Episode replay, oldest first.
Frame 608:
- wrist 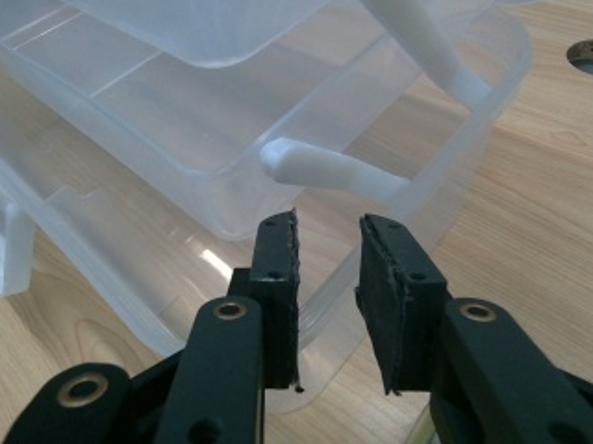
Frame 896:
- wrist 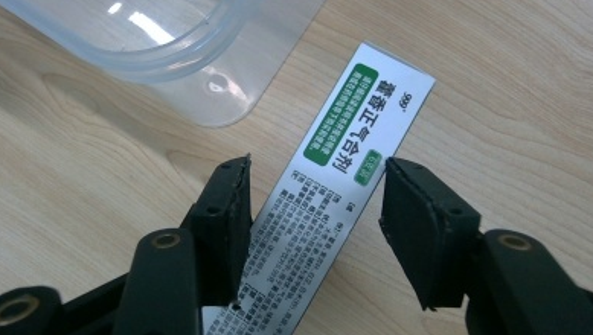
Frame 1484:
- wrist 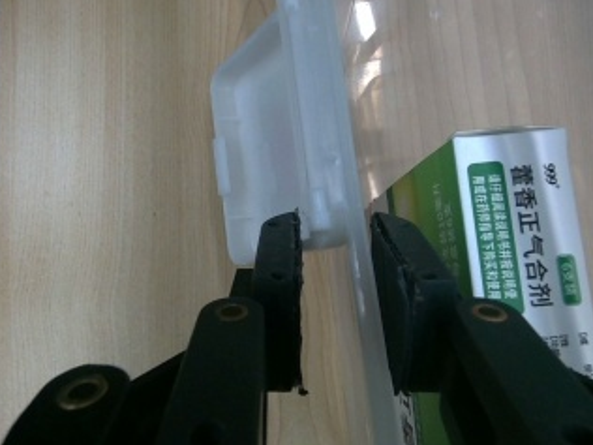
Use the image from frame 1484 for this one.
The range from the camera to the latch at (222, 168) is 12.9 cm.
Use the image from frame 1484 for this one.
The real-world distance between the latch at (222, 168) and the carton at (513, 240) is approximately 8.5 cm.
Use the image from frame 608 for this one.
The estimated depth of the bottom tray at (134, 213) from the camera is 26.5 cm.
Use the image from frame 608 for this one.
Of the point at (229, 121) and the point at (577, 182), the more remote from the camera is the point at (229, 121).
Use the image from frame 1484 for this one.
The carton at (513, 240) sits 9.5 cm from the camera.
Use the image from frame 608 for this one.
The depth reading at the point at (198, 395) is 5.2 cm.
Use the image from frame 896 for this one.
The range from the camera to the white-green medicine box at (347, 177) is 10.3 cm.
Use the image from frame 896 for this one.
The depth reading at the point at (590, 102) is 20.0 cm.
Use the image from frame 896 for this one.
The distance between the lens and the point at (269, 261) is 10.0 cm.
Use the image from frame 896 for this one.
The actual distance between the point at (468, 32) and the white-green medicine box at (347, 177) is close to 16.3 cm.
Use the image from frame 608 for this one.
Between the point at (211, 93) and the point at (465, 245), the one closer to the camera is the point at (465, 245).
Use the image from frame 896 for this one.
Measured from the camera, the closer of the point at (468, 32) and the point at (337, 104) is the point at (337, 104).
